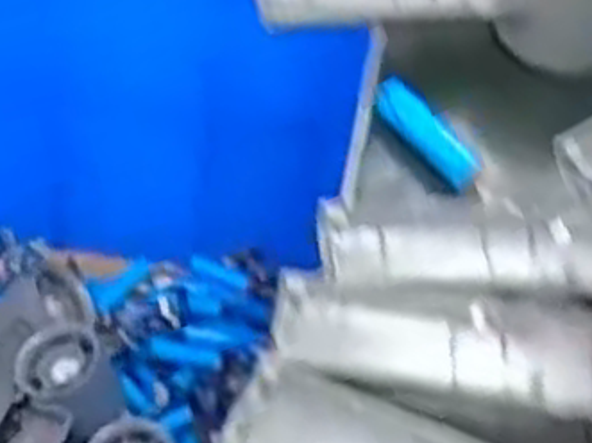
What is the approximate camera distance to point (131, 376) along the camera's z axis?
0.872 metres

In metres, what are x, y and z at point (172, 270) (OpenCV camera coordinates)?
(-0.086, 0.034, 0.907)

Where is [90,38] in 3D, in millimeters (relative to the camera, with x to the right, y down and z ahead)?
(-135, -121, 848)

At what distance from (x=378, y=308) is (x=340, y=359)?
0.026 metres

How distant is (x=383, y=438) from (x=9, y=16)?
1.722 ft

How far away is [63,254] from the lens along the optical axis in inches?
36.35

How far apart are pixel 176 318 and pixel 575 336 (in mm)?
496

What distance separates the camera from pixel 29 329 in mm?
828

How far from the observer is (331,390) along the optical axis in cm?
39.1

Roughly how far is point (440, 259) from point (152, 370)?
47.7cm

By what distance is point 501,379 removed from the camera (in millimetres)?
403

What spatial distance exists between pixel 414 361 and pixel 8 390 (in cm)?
44.8

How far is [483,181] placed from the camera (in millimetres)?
581

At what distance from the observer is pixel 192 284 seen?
0.894 meters

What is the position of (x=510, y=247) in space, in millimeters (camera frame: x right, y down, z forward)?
(71, 9, 438)

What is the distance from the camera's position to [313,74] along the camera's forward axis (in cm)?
89.7

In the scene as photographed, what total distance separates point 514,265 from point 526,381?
46 millimetres

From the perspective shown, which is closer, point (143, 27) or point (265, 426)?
point (265, 426)

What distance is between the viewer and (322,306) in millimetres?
414
